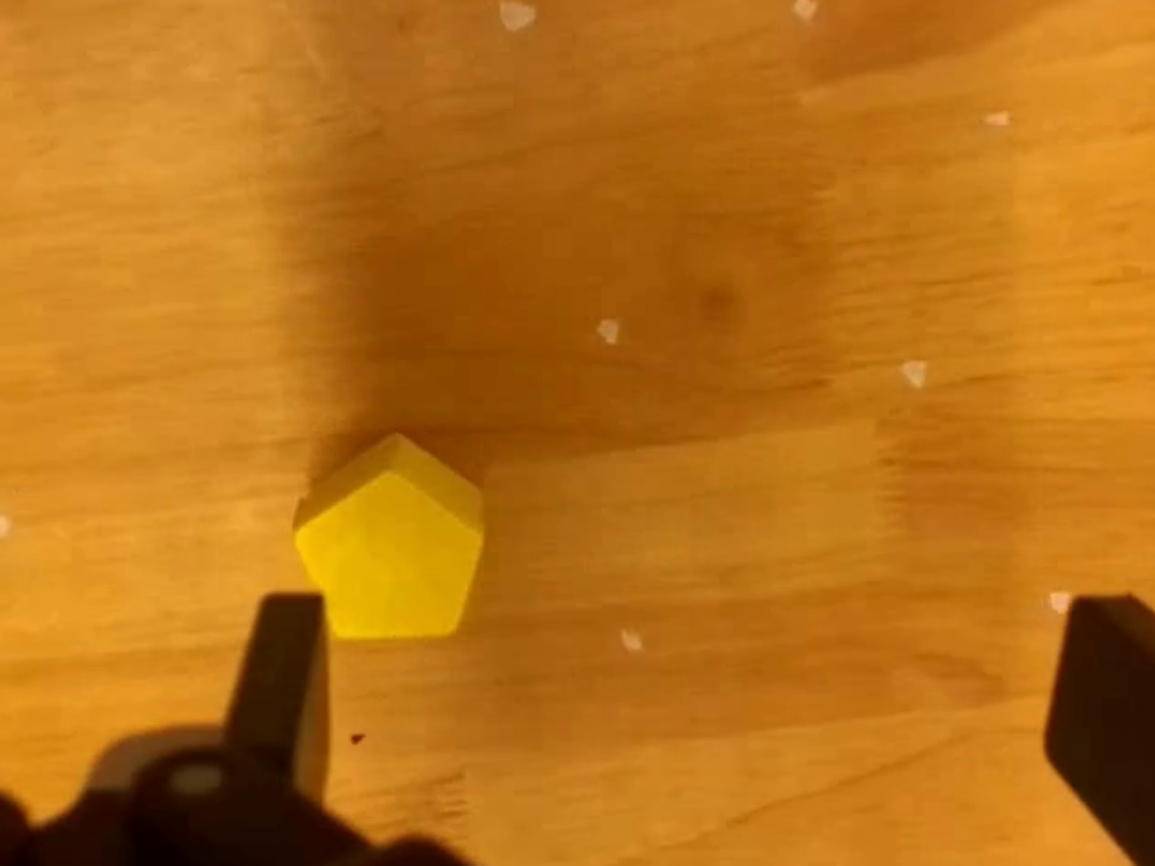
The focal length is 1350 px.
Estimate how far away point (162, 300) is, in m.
0.319
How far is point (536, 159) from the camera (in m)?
0.310
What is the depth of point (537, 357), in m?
0.322
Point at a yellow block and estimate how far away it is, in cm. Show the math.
Position in the image: (392, 515)
Edge pixels: (295, 536), (482, 536)
Size in pixels = 482 - 295 = 187 px
Real size ≈ 4.1 cm
Distance = focal length * real size / size in pixels = 1350 * 4.1 / 187 = 29.6 cm
